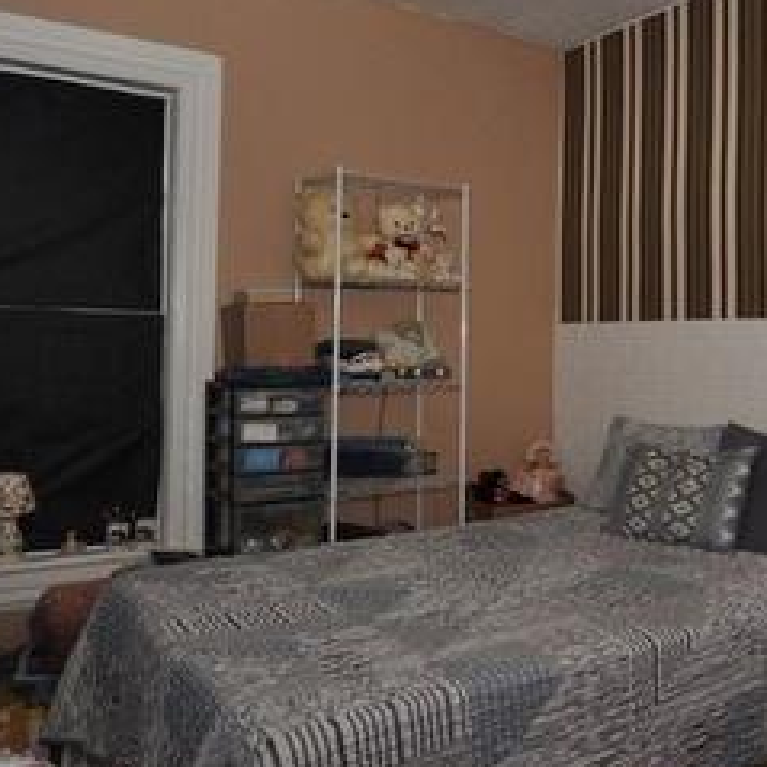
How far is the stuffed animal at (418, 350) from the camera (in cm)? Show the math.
Edges: (380, 358), (446, 358)
Actual span ≈ 25.4 cm
Span in pixels = 446 − 380 = 66 px
Focal length ≈ 910 px
Distance = focal length × actual span / span in pixels = 910 × 25.4 / 66 = 350.2 cm
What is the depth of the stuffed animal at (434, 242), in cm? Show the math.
Edges: (435, 200), (435, 288)
Actual span ≈ 35.9 cm
Span in pixels = 288 − 200 = 88 px
Distance = focal length × actual span / span in pixels = 910 × 35.9 / 88 = 371.2 cm
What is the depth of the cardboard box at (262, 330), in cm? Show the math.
Edges: (220, 327), (317, 327)
Actual span ≈ 35.0 cm
Span in pixels = 317 − 220 = 97 px
Distance = focal length × actual span / span in pixels = 910 × 35.0 / 97 = 328.4 cm
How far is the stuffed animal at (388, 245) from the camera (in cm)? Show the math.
Edges: (394, 199), (393, 280)
Actual span ≈ 31.7 cm
Span in pixels = √((394 − 393)² + (280 − 199)²) = 81 px
Distance = focal length × actual span / span in pixels = 910 × 31.7 / 81 = 356.1 cm
